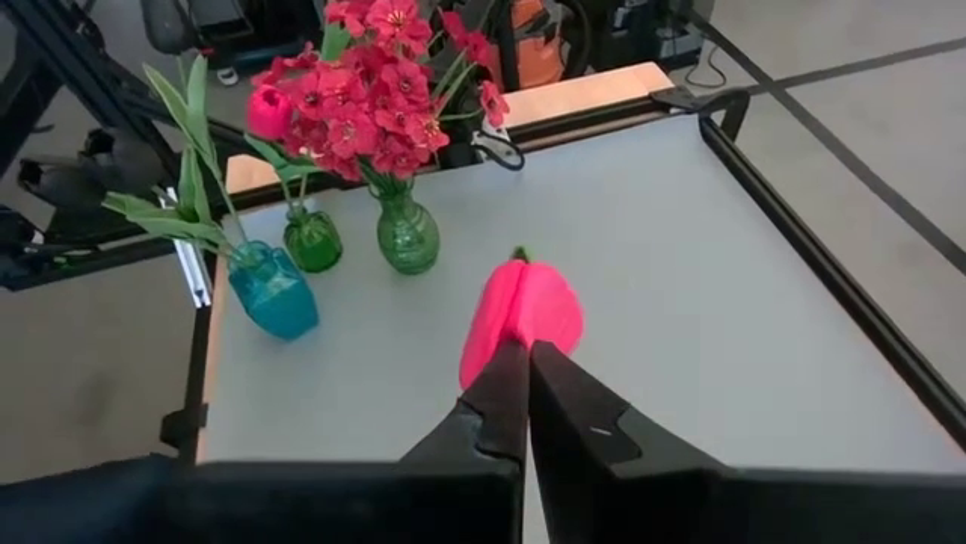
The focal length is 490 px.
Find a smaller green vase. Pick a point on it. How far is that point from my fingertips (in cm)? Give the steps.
Where the fingertips would meet: at (532, 357), depth ≈ 10.9 cm
Smaller green vase: at (313, 242), depth ≈ 60.6 cm
Forward = object depth - fingertip depth = 60.6 - 10.9 = 49.7 cm
Right of the fingertips ≈ -22.5 cm
Down from the fingertips ≈ -5.9 cm
Total distance = sqrt(forward^2 + right^2 + down^2) = sqrt(49.7^2 + (-22.5)^2 + (-5.9)^2) = 54.9 cm
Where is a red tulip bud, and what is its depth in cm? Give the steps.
Position in the image: (269, 105)
Edge pixels: (263, 138), (275, 88)
Apparent size = sqrt((275 - 263)^2 + (138 - 88)^2) = 51 px
Physical size ≈ 3.9 cm
Depth = focal length * physical size / apparent size = 490 * 3.9 / 51 = 37.5 cm
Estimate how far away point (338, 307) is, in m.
0.600
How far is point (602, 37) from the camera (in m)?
2.134
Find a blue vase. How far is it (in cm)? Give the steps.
Position in the image: (269, 286)
Edge pixels: (243, 306), (299, 274)
Apparent size = sqrt((299 - 243)^2 + (306 - 274)^2) = 64 px
Physical size ≈ 6.5 cm
Depth = focal length * physical size / apparent size = 490 * 6.5 / 64 = 49.8 cm
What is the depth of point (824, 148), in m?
1.898
